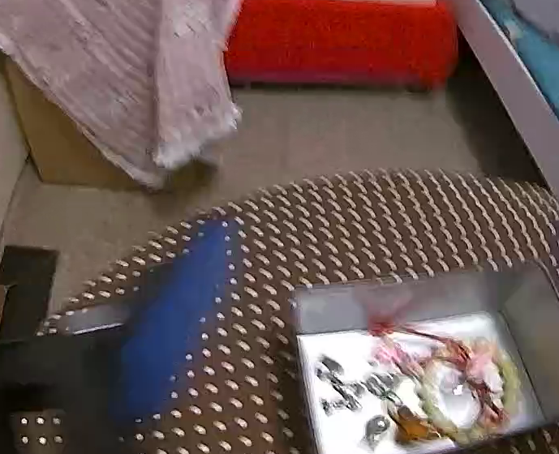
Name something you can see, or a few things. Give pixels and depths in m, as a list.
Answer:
- round dotted table (232,395): 0.282 m
- open metal tin (544,346): 0.260 m

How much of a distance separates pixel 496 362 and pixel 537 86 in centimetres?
92.0

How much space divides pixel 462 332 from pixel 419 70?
131.2 centimetres

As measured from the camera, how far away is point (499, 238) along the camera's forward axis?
35.3 centimetres

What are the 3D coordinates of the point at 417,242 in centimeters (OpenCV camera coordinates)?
(9.8, 1.3, 35.3)

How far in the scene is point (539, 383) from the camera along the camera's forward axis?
267mm

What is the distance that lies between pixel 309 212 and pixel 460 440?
19.1cm

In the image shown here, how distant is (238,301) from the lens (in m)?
0.32

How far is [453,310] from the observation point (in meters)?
0.29

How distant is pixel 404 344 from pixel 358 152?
114.8 cm

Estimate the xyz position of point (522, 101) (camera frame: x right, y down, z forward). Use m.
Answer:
(0.574, -0.284, 1.065)

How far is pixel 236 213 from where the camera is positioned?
36.1 centimetres

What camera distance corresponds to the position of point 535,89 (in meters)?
1.00

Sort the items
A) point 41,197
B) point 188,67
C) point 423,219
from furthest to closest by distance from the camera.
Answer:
point 41,197 > point 188,67 > point 423,219

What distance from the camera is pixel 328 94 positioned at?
5.081ft

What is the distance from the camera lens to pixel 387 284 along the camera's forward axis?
252 millimetres

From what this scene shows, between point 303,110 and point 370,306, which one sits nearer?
point 370,306
